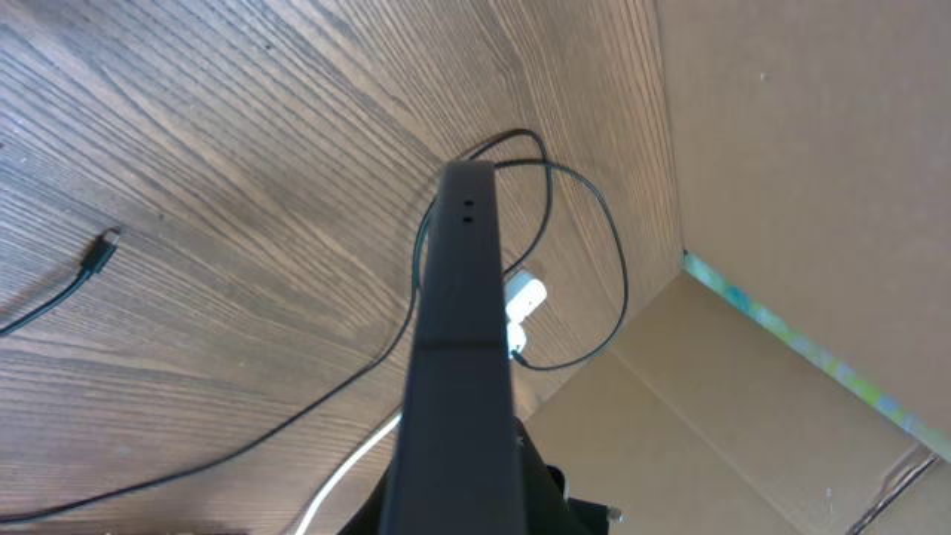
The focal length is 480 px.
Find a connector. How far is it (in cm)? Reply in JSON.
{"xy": [107, 244], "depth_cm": 30.3}
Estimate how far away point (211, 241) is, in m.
0.349
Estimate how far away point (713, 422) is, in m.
0.806
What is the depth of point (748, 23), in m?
0.405
